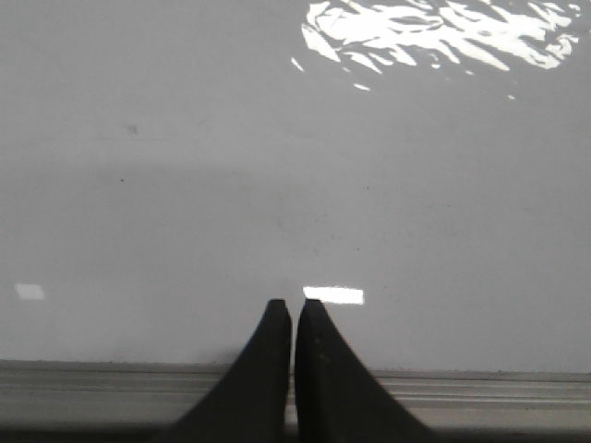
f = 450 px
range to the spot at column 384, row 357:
6in.
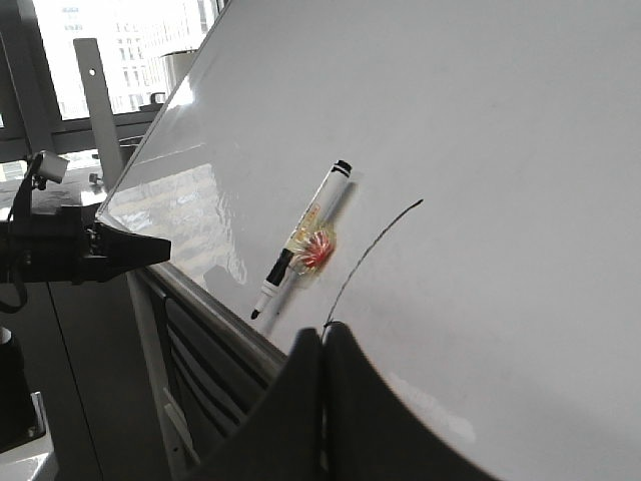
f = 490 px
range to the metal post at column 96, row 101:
31in.
